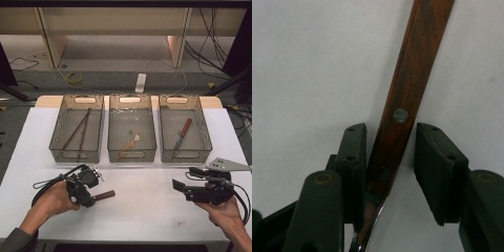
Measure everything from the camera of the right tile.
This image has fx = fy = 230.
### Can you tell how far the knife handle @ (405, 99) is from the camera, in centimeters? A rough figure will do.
9 cm

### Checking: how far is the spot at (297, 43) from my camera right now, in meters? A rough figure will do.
0.10 m

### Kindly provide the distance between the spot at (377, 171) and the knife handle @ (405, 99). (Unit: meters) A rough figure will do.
0.03 m

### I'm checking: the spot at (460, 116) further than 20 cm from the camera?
no

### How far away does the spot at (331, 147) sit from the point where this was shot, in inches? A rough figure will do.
4 in

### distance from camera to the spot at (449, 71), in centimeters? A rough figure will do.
11 cm

